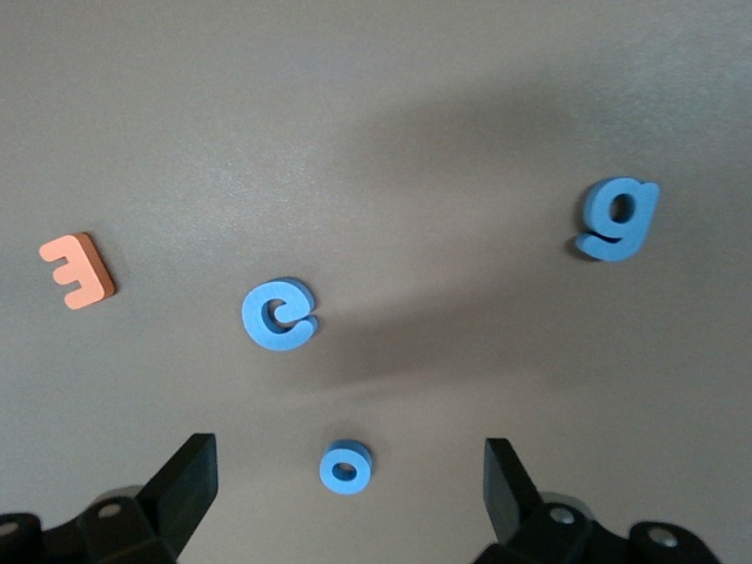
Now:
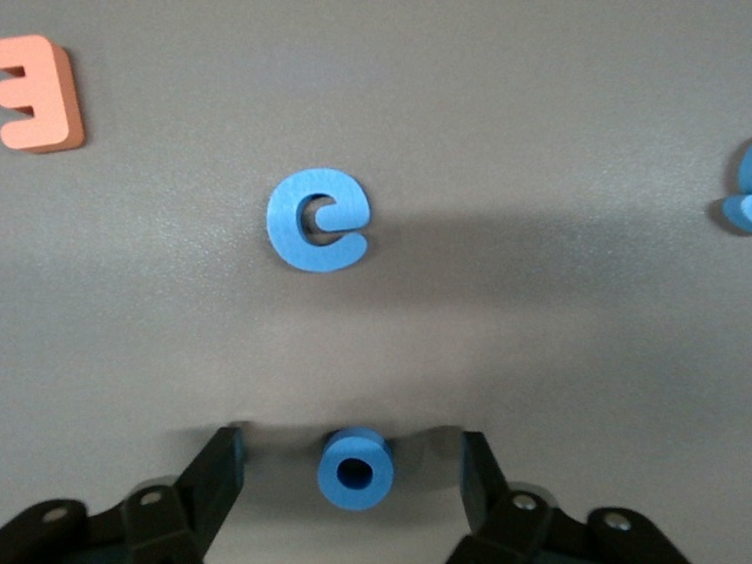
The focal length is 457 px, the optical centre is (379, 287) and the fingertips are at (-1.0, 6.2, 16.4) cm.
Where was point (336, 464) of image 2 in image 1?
[330, 467]
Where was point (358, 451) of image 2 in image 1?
[344, 458]
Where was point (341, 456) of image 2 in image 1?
[333, 461]
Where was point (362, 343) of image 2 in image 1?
[328, 391]
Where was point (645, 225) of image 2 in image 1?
[522, 266]
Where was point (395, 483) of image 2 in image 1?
[373, 473]
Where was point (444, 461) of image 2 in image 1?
[407, 453]
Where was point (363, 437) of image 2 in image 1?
[346, 448]
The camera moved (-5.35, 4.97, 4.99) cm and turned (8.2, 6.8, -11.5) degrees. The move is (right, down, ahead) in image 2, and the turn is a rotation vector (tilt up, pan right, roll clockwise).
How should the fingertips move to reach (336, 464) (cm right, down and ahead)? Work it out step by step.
Match in image 1: (330, 467)
Lens distortion: small
With the camera's turn undone = (330, 467) rotated by (-8.2, -6.8, 11.5) degrees = (223, 532)
Disparity in x = 223 − 336 = -113 px
Pixels from centre = 223 − 379 = -156 px
Depth = (focal length × move right − pixels from centre × move ahead) / disparity = (457 × (-5.35) − (-156) × 4.99) / (-113) = (-2444.95 − (-778.44)) / (-113) = -1666.51 / (-113) = 14.7 cm
Right of the camera = (x − centre x) × depth / focal length = (336 − 379) × 14.7 / 457 = -1.4 cm
Down from the camera = (y − centre y) × depth / focal length = (464 − 287) × 14.7 / 457 = 5.7 cm
From the fingertips = (right, down, depth) − fingertips = (-1.4, 5.7, 14.7) − (-1.0, 6.2, 16.4) = (-0.4, -0.5, -1.7) cm
Between the fingers? yes
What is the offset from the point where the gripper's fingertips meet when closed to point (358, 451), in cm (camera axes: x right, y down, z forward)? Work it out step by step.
Match in image 1: (344, 458)
Lens distortion: small
With the camera's turn undone = (344, 458) rotated by (-8.2, -6.8, 11.5) degrees = (241, 524)
Disparity in x = 241 − 358 = -117 px
Pixels from centre = 241 − 379 = -138 px
Depth = (focal length × move right − pixels from centre × move ahead) / disparity = (457 × (-5.35) − (-138) × 4.99) / (-117) = (-2444.95 − (-688.62)) / (-117) = -1756.33 / (-117) = 15.0 cm
Right of the camera = (x − centre x) × depth / focal length = (358 − 379) × 15.0 / 457 = -0.7 cm
Down from the camera = (y − centre y) × depth / focal length = (451 − 287) × 15.0 / 457 = 5.4 cm
From the fingertips = (right, down, depth) − fingertips = (-0.7, 5.4, 15.0) − (-1.0, 6.2, 16.4) = (0.3, -0.8, -1.4) cm
Between the fingers? yes
